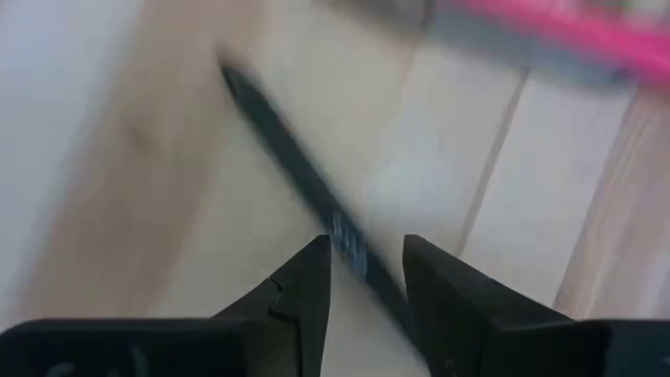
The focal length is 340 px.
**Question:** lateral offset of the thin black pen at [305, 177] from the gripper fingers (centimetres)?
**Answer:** 2.1cm left, approximately.

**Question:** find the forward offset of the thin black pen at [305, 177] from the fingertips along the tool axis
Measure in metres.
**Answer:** It's 0.015m.

